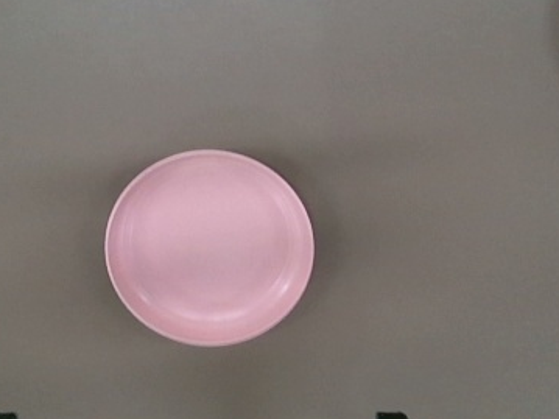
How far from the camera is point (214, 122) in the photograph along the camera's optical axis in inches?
22.04

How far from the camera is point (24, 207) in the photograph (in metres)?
0.569

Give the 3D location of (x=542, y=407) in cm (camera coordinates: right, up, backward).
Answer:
(28.7, -21.7, -68.3)

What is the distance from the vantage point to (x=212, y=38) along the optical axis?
1.758 feet

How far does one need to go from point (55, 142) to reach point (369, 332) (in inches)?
14.54

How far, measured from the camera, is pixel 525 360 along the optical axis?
2.176ft

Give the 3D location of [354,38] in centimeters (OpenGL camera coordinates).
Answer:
(6.7, 15.4, -54.6)

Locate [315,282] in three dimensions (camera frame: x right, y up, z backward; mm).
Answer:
(35, -74, -617)

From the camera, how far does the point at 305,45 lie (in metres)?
0.545

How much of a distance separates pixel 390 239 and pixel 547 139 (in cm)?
17.5

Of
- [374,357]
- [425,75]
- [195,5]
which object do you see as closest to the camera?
[195,5]

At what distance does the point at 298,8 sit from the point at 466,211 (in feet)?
0.836

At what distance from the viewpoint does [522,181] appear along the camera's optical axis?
600 millimetres

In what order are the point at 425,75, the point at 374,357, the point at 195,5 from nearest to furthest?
the point at 195,5 < the point at 425,75 < the point at 374,357

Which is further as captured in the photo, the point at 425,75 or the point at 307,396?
the point at 307,396

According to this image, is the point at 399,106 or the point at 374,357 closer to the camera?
the point at 399,106

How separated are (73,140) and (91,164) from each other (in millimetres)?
27

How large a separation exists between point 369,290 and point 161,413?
26.2 centimetres

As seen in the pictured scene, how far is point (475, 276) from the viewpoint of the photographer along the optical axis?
62.8cm

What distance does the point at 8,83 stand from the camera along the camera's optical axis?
1.747 feet

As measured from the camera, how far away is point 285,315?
1.947 feet

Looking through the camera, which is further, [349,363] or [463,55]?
[349,363]

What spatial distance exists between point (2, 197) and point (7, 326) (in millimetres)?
140
